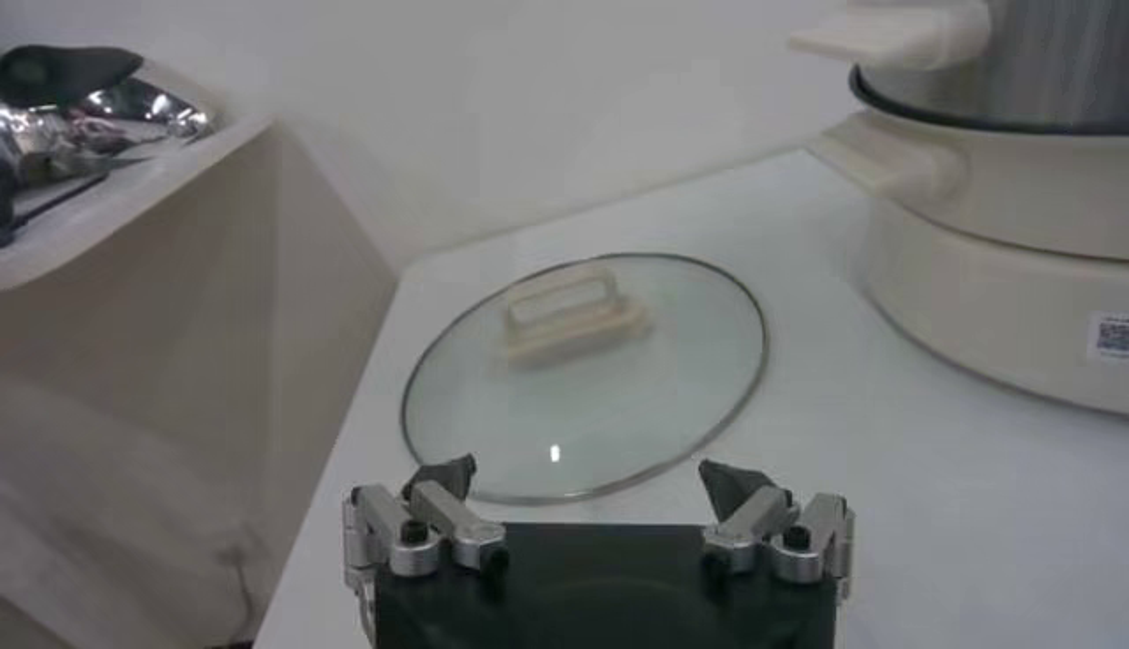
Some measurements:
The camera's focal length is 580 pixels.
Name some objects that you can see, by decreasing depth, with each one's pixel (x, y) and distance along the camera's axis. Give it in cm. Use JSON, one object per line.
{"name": "metal kitchen utensil", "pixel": [66, 113], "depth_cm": 52.7}
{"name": "glass pot lid", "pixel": [588, 378], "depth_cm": 42.9}
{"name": "cream electric cooking pot", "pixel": [990, 143], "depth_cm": 25.3}

